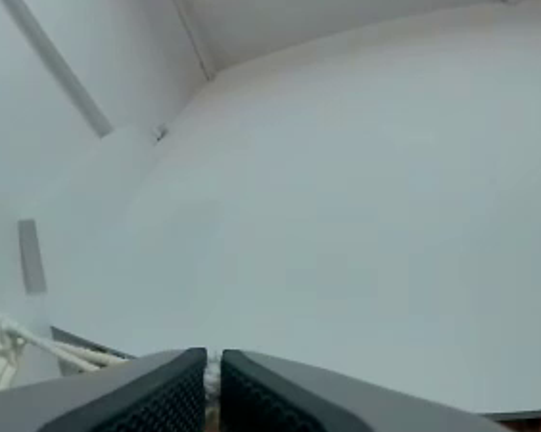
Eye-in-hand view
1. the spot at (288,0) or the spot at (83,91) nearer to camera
the spot at (83,91)
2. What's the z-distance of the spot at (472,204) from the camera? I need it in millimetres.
499 mm
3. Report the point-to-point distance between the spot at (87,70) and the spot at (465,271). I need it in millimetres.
1284 mm
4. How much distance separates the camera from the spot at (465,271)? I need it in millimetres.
423 mm
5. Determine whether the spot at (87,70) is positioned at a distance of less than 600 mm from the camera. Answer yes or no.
no
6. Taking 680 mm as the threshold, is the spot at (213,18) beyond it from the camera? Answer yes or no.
yes
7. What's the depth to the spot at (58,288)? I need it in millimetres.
682 mm
